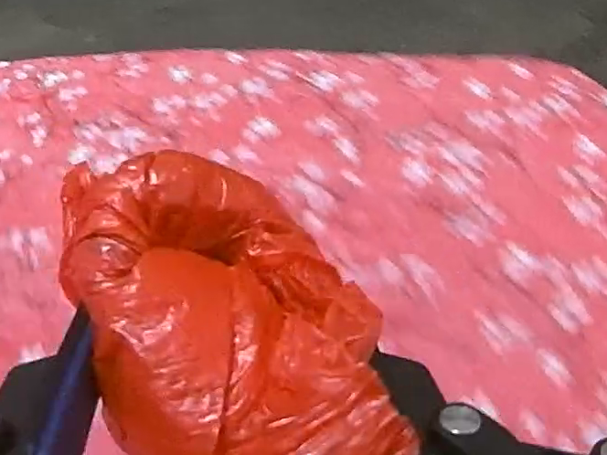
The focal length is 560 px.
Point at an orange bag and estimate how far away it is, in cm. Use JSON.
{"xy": [240, 387], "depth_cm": 8.0}
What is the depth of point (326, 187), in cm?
19.3
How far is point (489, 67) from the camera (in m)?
0.227
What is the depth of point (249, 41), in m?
1.170
